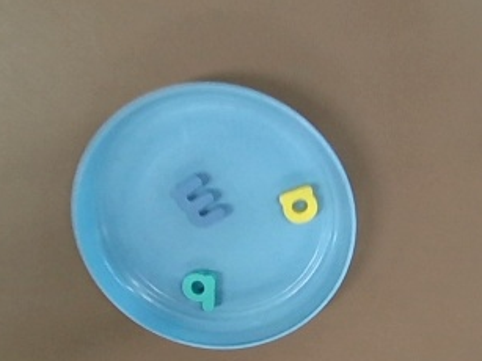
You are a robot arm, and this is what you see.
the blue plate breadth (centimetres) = 19.8
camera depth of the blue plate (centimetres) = 44.1
